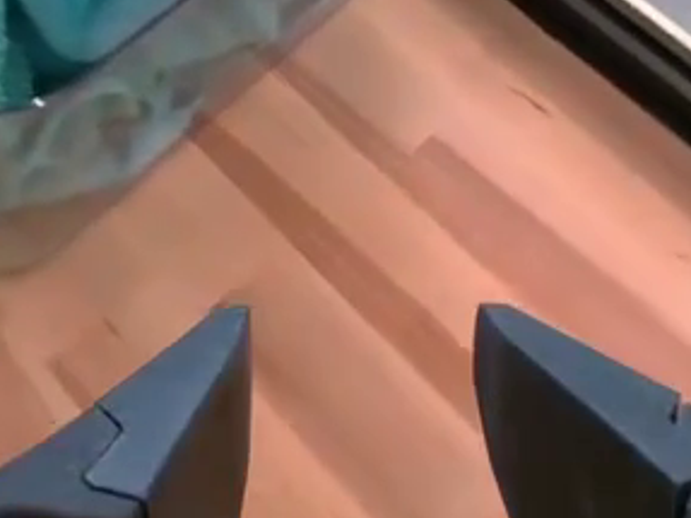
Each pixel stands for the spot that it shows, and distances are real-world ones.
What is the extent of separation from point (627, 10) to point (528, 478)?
262mm

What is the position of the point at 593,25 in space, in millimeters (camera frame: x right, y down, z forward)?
(96, -91, 303)

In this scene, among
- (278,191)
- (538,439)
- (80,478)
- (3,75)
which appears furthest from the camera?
(278,191)

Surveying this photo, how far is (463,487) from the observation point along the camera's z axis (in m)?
0.254

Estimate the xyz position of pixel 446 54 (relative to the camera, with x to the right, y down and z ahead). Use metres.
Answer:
(0.040, -0.083, 0.313)

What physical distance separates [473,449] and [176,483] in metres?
0.205

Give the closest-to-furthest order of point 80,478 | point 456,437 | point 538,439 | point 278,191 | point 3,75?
1. point 80,478
2. point 538,439
3. point 3,75
4. point 456,437
5. point 278,191

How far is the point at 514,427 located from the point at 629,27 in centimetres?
25.3

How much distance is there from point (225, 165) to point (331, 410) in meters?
0.097

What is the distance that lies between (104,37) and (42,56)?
20 mm

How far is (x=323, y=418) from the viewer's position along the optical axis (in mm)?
258

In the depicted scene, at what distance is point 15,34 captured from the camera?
21.0cm

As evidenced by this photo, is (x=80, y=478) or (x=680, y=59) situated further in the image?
(x=680, y=59)

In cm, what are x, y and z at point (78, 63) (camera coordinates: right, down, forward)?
(-7.7, -5.6, 21.7)

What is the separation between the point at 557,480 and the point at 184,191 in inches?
8.65

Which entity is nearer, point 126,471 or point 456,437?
point 126,471

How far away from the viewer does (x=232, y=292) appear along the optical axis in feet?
0.886

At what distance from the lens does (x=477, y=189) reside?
292 millimetres

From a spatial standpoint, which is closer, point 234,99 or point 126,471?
point 126,471

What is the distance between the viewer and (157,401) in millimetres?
75

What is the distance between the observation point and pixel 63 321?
26.2 centimetres

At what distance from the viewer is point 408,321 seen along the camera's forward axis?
272 millimetres

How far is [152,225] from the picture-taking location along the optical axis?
276 mm
